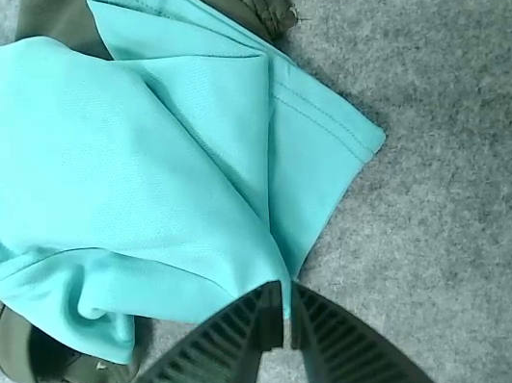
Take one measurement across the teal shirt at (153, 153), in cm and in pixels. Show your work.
Actual size ≈ 13.7 cm
Opposite edges: (41, 329), (236, 24)
Size in pixels = √((236 − 41)² + (329 − 24)²) = 362 px
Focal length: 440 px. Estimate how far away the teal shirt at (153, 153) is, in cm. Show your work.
Distance from the camera = focal length × actual size ÷ size in pixels = 440 × 13.7 ÷ 362 = 16.7 cm
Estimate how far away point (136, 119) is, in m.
0.16
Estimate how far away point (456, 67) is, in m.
0.18
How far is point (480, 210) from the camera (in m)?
0.19
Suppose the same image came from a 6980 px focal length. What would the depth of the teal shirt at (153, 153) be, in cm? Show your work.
Distance from the camera = focal length × actual size ÷ size in pixels = 6980 × 13.7 ÷ 362 = 264.2 cm
